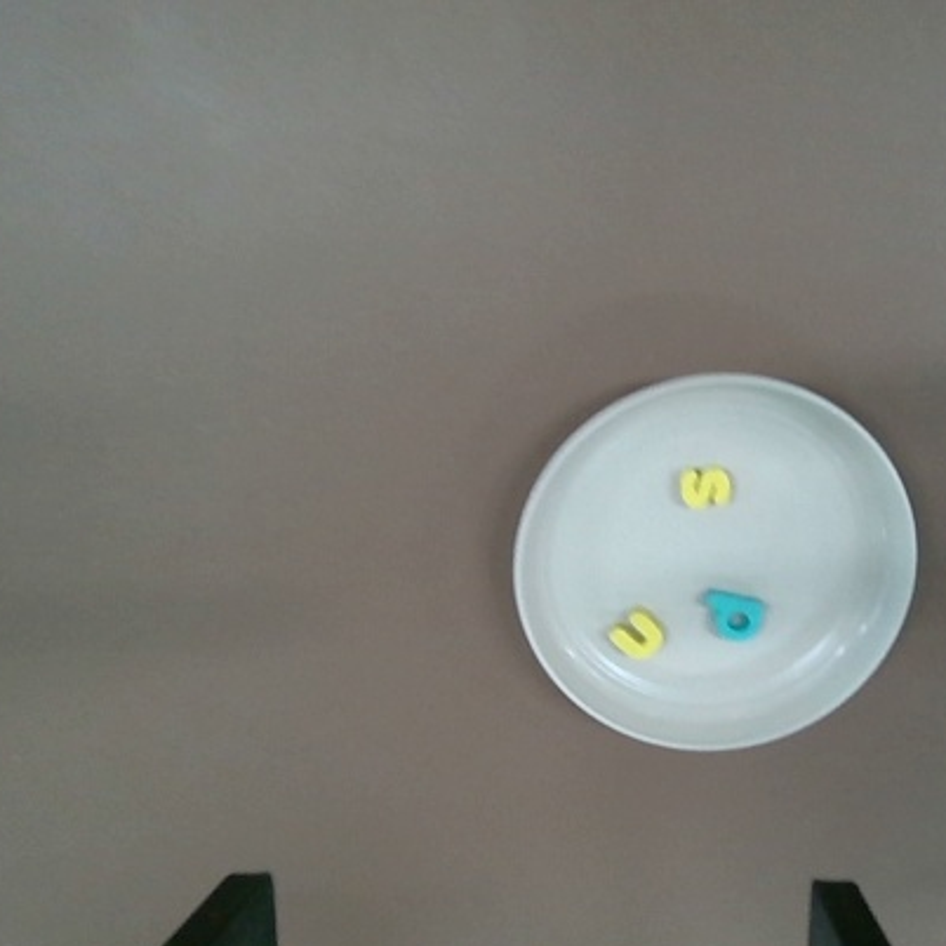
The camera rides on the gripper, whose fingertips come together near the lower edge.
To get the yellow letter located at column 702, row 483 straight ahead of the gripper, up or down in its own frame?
It's up.
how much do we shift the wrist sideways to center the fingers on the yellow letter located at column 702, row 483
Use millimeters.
Just about 59 mm to the right.
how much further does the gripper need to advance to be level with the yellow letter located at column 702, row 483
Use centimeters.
Around 29.3 cm to go.
